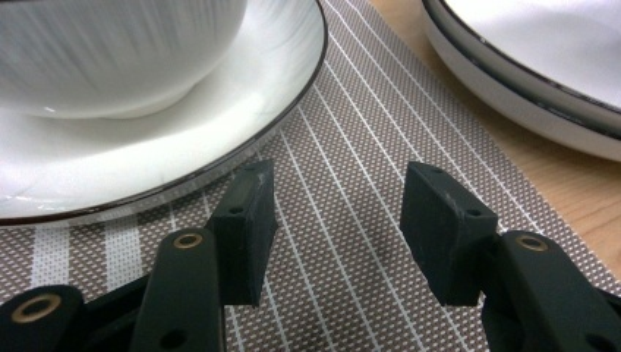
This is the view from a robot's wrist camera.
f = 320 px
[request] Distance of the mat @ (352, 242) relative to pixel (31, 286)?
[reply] 4.2 inches
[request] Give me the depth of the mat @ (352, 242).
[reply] 4.5 inches
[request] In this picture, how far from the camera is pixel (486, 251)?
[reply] 2.5 inches
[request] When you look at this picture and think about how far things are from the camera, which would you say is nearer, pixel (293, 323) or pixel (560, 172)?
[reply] pixel (293, 323)
